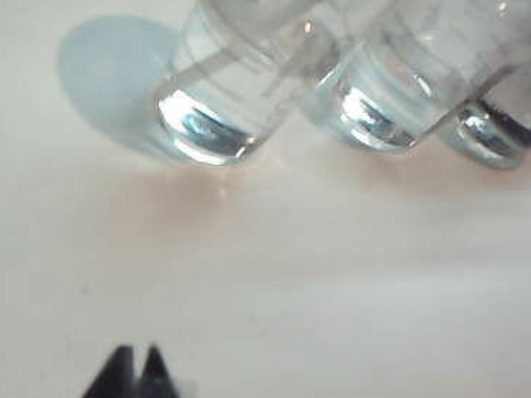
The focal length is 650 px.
**Am I, at my fingertips, closer than 7.7 cm to the large coffee cup seen at (282,9)? True or false?**
false

